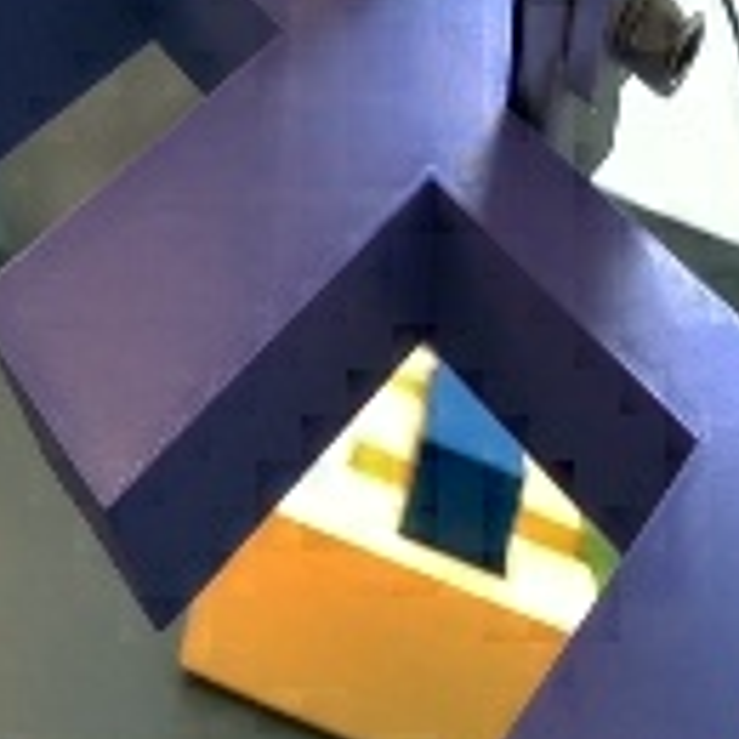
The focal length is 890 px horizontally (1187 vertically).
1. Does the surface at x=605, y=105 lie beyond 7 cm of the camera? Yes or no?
yes
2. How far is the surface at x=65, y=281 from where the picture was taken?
approximately 11.4 cm
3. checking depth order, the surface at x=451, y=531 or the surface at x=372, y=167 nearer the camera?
the surface at x=372, y=167
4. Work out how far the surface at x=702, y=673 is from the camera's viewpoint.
approximately 9.2 cm
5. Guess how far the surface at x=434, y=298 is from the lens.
approximately 13.1 cm
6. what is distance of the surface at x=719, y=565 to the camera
approximately 9.7 cm
